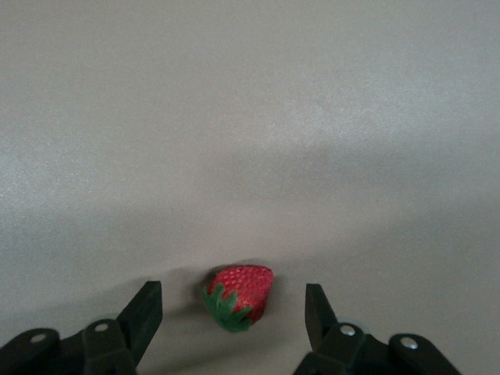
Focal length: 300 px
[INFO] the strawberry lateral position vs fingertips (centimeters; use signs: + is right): +0.2
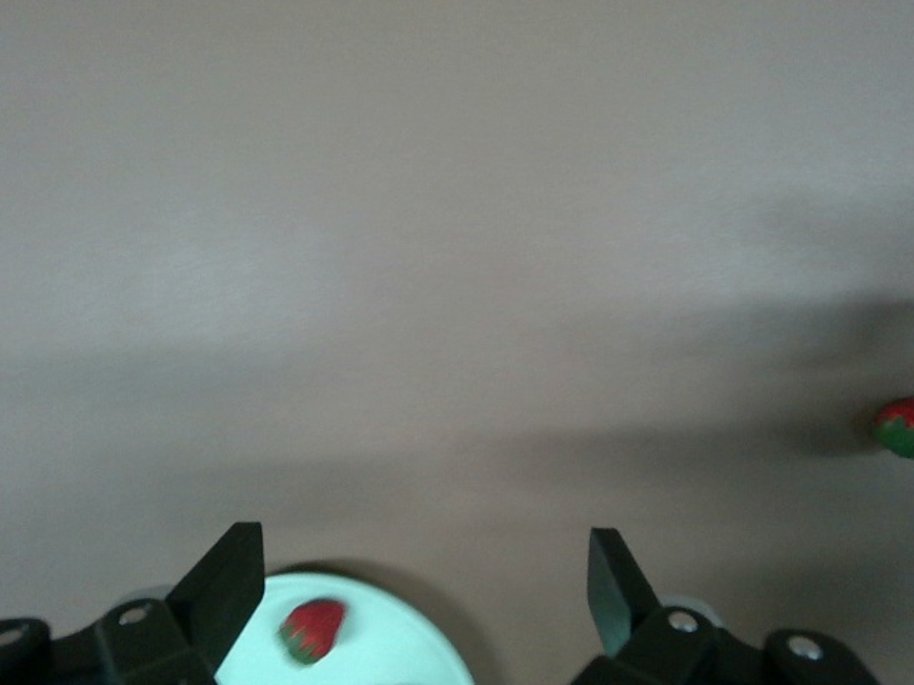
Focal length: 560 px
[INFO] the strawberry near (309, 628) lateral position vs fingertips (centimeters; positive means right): -7.5
